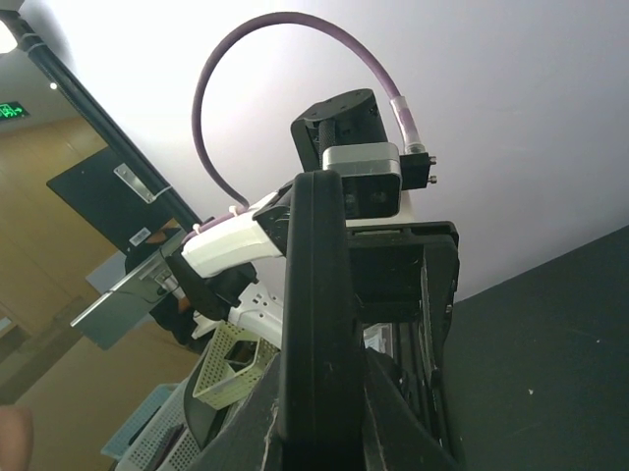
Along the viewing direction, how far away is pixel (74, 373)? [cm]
about 291.9cm
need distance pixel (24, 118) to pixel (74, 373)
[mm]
about 2304mm
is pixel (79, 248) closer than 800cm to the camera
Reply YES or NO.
YES
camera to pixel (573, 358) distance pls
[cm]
about 51.7cm
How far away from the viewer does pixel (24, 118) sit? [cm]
about 341.8cm
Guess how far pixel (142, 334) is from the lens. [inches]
about 128.7in
